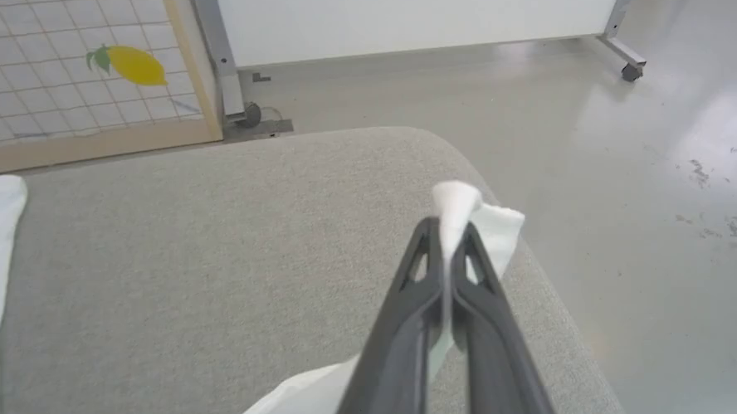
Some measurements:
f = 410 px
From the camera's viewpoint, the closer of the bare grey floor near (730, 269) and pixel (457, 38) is the bare grey floor near (730, 269).
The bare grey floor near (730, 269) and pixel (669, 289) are 165 mm apart.
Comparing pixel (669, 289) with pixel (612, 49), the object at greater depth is pixel (612, 49).
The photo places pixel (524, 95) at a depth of 1144 mm.
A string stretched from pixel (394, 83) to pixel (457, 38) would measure 222 mm.
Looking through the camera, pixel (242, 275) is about 328 mm away.
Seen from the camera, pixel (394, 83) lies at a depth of 1186 mm.
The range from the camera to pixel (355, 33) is 1061 mm.
